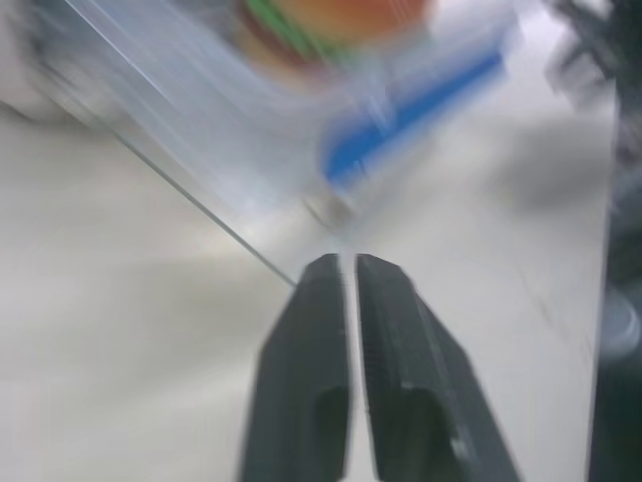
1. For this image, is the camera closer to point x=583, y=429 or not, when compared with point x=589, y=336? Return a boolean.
true
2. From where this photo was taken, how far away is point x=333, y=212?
19.7 centimeters
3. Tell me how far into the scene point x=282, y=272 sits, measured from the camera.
17.7 centimeters
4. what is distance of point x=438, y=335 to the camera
6.9 centimeters
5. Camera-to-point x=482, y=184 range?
23.7 centimeters
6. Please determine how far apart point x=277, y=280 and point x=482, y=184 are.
14.2 centimeters
